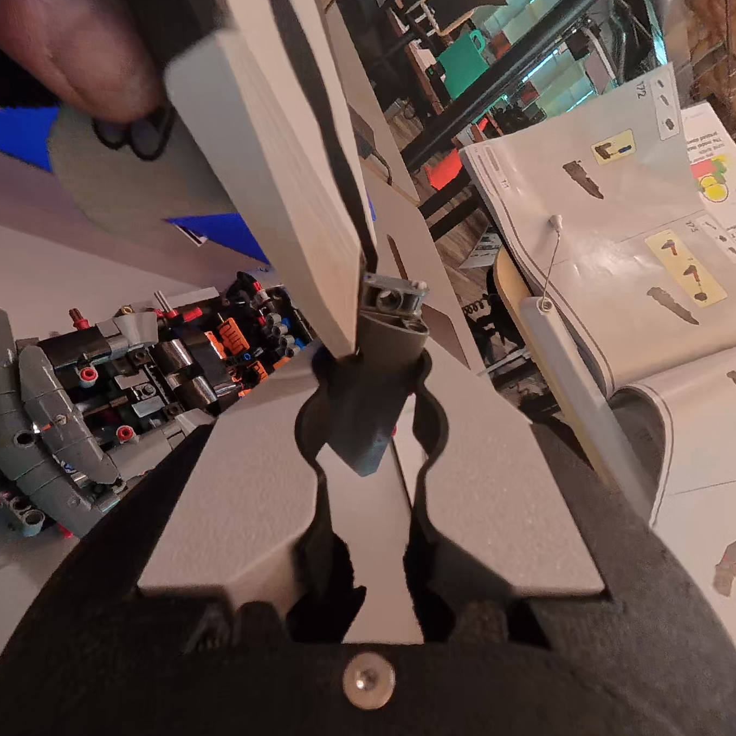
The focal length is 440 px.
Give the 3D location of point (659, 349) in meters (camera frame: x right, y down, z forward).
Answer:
(0.232, -0.014, 0.345)

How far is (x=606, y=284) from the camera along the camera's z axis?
364 mm

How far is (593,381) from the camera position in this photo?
336 mm

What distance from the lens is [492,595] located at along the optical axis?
2.50 inches

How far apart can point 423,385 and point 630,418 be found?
0.28 metres

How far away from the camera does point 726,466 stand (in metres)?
0.32

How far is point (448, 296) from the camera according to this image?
0.74 metres

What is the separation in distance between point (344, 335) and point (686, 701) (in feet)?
0.27

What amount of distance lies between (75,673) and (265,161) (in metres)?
0.08

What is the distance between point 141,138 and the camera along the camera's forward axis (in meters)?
0.09

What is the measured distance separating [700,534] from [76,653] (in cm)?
39.4

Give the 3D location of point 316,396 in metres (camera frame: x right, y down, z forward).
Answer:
(-0.012, 0.007, 0.102)

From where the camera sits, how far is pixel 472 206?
2.53 meters

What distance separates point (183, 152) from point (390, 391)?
0.07 meters

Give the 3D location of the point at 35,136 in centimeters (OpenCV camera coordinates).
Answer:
(-19.1, -13.3, 25.6)

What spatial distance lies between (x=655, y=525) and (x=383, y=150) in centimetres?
77.7

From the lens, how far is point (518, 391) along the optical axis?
9.727 feet

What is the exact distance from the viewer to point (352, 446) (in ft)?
0.42
